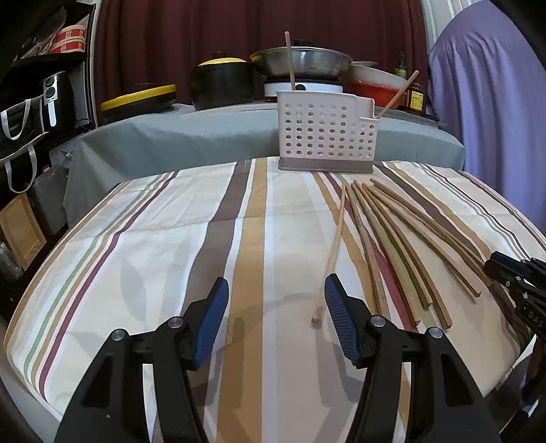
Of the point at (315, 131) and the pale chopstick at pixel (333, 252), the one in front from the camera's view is the pale chopstick at pixel (333, 252).
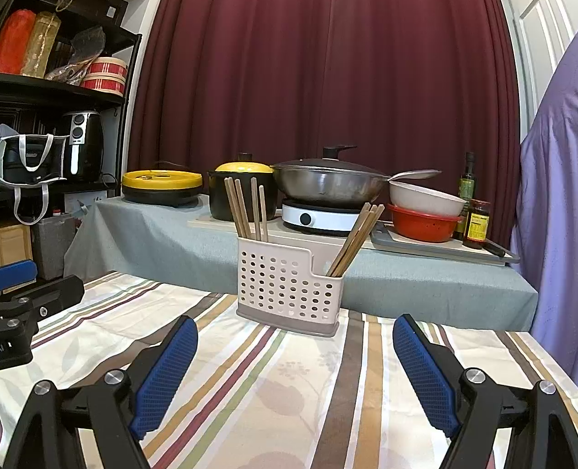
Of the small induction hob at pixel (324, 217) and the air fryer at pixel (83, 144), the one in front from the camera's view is the small induction hob.
